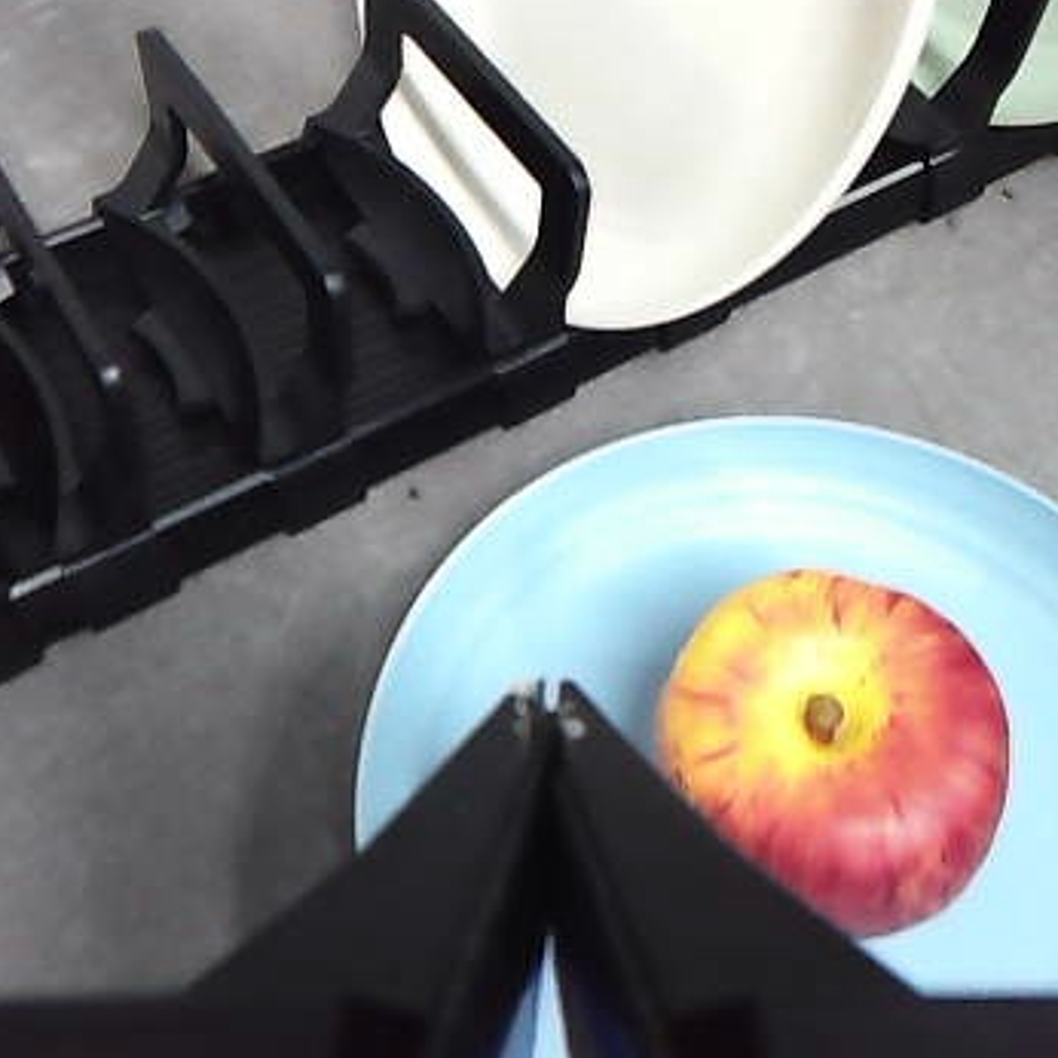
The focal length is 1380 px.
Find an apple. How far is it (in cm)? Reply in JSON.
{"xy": [833, 720], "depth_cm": 26.5}
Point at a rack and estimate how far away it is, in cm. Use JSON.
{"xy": [105, 402], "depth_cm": 30.2}
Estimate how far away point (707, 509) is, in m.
0.358
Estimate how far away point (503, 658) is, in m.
0.338
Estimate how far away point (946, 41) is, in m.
0.435
